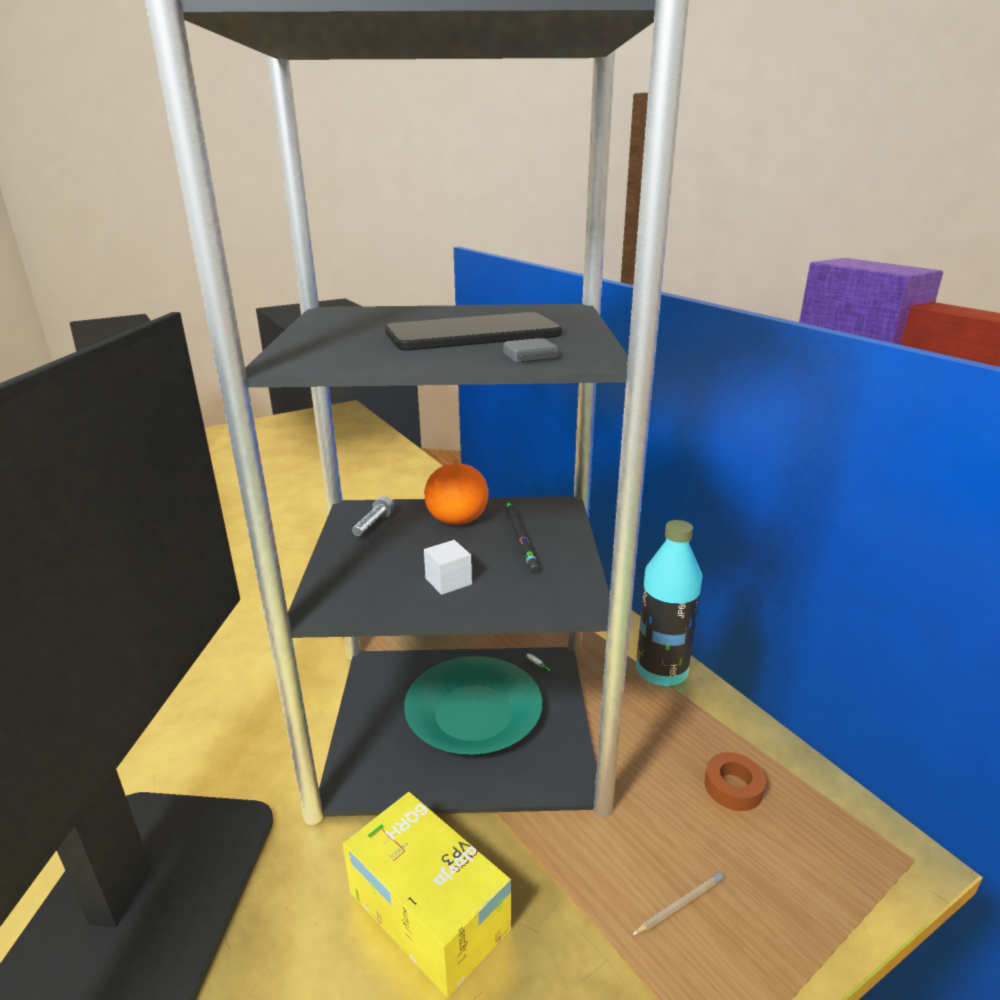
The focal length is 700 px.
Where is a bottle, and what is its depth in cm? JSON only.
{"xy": [669, 609], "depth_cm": 81.6}
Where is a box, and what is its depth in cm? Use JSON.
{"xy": [429, 890], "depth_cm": 56.1}
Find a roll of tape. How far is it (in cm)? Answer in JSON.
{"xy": [731, 792], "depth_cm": 70.1}
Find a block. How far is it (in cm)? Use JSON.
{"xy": [448, 567], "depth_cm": 63.8}
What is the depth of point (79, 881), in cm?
57.0
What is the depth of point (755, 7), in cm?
256.2
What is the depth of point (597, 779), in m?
0.682
